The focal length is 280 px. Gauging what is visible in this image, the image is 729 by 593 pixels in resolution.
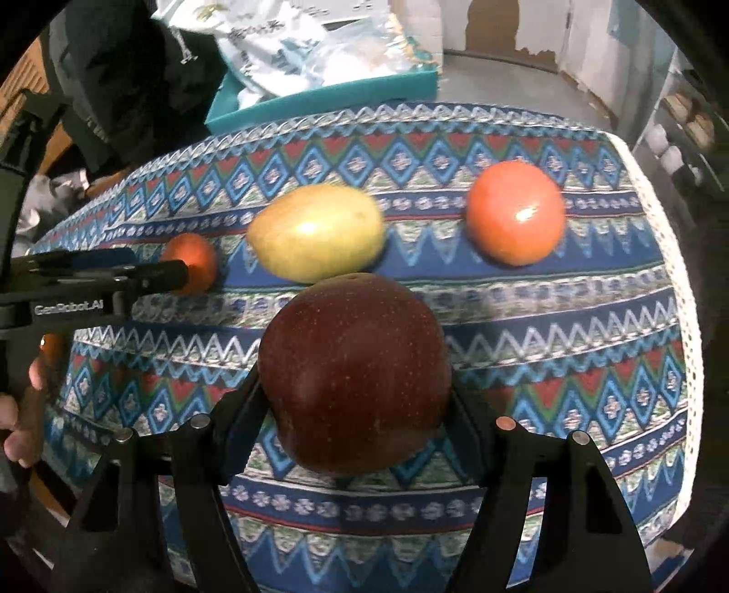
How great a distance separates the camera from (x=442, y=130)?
0.673ft

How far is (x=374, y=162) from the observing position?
0.213 meters

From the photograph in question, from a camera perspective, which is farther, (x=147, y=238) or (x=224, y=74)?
(x=224, y=74)

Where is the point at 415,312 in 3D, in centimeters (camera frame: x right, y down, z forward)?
(2.0, 0.5, 8.7)

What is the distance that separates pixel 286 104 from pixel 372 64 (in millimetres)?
144

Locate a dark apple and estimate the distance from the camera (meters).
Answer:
(355, 374), 0.076 meters

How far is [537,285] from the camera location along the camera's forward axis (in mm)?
163

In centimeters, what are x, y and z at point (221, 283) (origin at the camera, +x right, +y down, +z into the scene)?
(-10.1, -0.8, 20.0)

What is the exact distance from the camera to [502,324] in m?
0.159

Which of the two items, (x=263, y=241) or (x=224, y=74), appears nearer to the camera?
(x=263, y=241)

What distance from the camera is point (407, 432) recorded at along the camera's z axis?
0.079 metres

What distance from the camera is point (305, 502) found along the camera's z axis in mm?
128

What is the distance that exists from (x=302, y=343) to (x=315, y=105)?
0.370m

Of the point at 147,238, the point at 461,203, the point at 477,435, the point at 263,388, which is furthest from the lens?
the point at 147,238

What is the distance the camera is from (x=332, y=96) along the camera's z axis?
314 millimetres

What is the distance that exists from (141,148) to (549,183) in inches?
26.64

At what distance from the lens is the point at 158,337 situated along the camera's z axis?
187 millimetres
